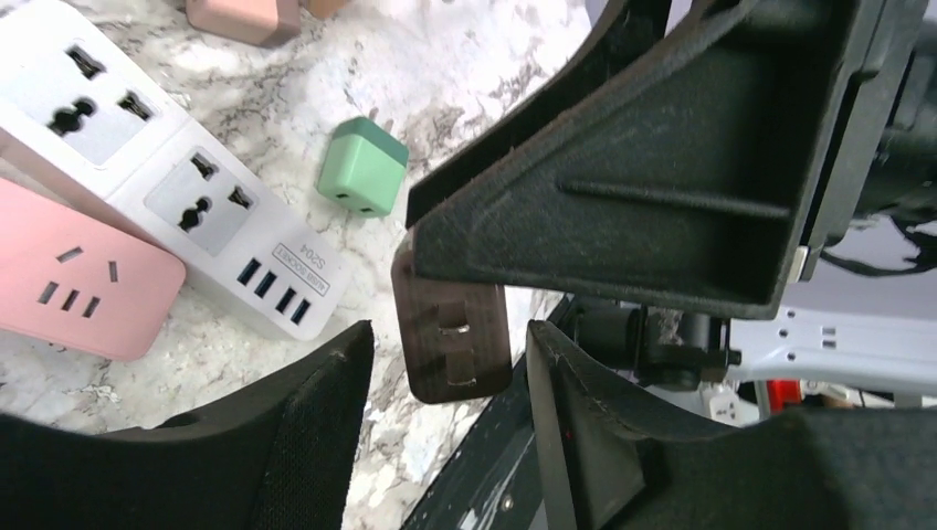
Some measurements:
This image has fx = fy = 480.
In image terms, which way, right or left, should the gripper shift to go from the white power strip seen at (102, 138) over to the teal plug?
Options: left | right
right
Is it false that the pink power strip seen at (88, 282) sits left of the photo's centre?
Options: no | yes
no
Hit the white power strip seen at (102, 138) sideways toward the nearest side edge of the frame. Which way is that, right or left?
Options: right | left
left
Suppose the frame gets spun around a half turn. Would the teal plug then be to the left or right of the pink power strip seen at (88, 282)?
Options: right | left
left
Reading the photo row by row from the bottom, which of the teal plug or the pink power strip seen at (88, 282) would you reach first?
Options: the teal plug | the pink power strip
the pink power strip
